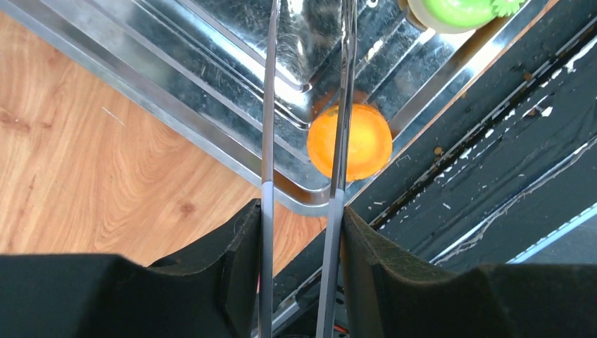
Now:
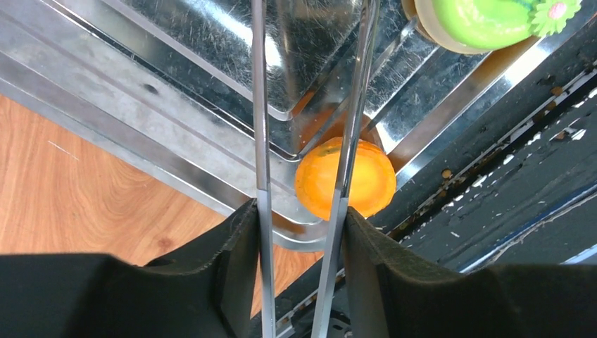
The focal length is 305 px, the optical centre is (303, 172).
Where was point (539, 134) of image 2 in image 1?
[514, 110]
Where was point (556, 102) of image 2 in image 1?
[527, 86]
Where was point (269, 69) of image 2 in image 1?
[291, 47]
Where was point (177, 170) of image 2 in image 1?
[207, 134]
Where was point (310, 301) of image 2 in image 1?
[313, 278]
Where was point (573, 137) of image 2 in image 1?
[542, 114]
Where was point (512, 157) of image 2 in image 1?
[492, 131]
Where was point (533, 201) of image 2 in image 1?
[514, 174]
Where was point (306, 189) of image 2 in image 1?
[316, 147]
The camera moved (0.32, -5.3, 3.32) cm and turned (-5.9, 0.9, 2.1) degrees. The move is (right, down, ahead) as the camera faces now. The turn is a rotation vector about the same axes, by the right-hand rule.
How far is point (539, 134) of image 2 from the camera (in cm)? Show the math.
Same point in image 1: (514, 110)
Lens distortion: small
Corrected for the turn = (514, 110) rotated by (5.9, -0.9, -2.1) degrees = (510, 70)
Shift in y = 70 − 134 = -64 px
Pixels from centre = 70 − 172 = -102 px
Depth = (focal length × move down − pixels from centre × move ahead) / shift = (305 × (-5.3) − (-102) × 3.32) / (-64) = (-1616.5 − (-338.64)) / (-64) = -1277.86 / (-64) = 20.0 cm
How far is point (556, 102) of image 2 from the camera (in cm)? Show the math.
Same point in image 1: (527, 86)
Lens distortion: small
Corrected for the turn = (527, 86) rotated by (5.9, -0.9, -2.1) degrees = (524, 44)
Shift in y = 44 − 102 = -58 px
Pixels from centre = 44 − 172 = -128 px
Depth = (focal length × move down − pixels from centre × move ahead) / shift = (305 × (-5.3) − (-128) × 3.32) / (-58) = (-1616.5 − (-424.96)) / (-58) = -1191.54 / (-58) = 20.5 cm
